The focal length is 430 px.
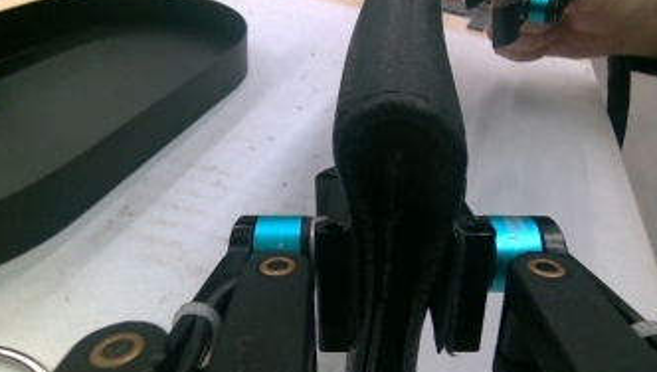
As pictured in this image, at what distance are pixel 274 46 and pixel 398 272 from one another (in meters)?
0.33

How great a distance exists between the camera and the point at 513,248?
0.260 feet

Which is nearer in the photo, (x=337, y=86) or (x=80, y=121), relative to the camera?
(x=80, y=121)

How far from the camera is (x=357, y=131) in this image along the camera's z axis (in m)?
0.07

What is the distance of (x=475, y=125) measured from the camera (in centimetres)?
30.3

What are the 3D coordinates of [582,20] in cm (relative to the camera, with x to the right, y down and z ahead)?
(17.7, -11.5, 29.1)

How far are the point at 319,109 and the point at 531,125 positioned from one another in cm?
15.6

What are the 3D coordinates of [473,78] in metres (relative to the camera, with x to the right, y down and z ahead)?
(0.124, -0.092, 0.363)

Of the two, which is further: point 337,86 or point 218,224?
point 337,86

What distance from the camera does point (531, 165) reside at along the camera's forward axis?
272 mm

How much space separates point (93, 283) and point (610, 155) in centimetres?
32.0

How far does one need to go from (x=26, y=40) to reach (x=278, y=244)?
1.092ft

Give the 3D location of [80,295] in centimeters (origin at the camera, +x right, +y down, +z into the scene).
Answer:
(-10.0, 4.4, 17.5)

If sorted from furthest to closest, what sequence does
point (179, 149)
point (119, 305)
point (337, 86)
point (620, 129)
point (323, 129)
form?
1. point (620, 129)
2. point (337, 86)
3. point (323, 129)
4. point (179, 149)
5. point (119, 305)

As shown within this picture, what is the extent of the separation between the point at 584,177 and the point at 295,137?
18.6 centimetres

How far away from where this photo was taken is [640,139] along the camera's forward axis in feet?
5.09

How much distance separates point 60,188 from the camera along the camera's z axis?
192 millimetres

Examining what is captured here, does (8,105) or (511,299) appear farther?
(8,105)

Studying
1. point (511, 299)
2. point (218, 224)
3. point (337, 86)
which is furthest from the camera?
point (337, 86)

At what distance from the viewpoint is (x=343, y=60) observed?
1.204 ft

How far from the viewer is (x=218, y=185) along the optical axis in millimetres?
233

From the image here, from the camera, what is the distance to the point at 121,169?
22.4 centimetres

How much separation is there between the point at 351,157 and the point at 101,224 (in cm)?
17.5
